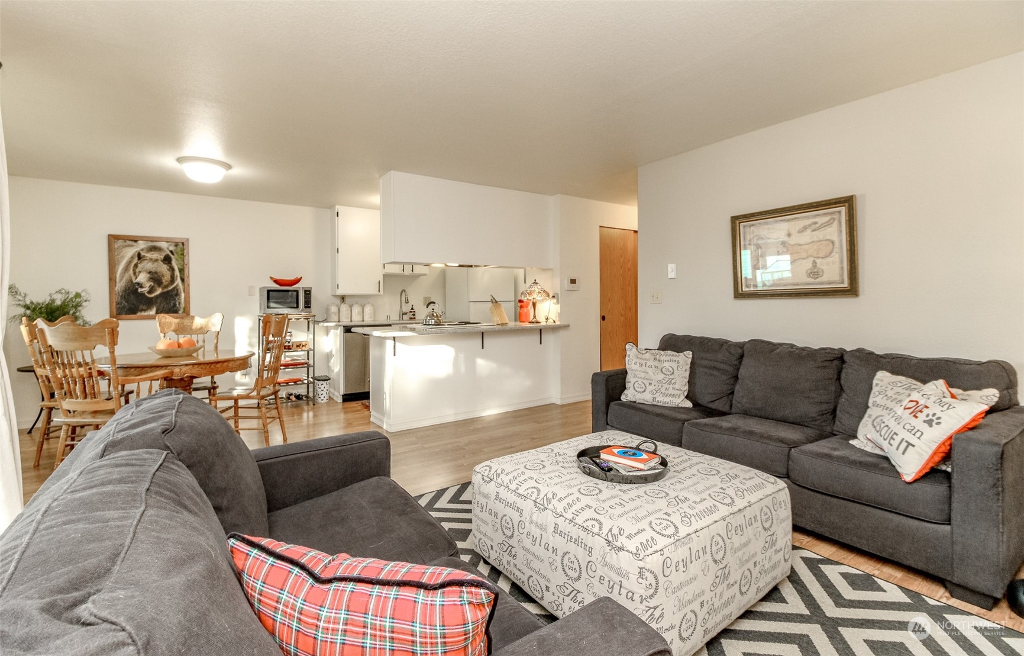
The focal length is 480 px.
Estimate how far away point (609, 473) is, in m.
1.875
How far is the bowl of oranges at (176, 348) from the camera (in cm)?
354.1
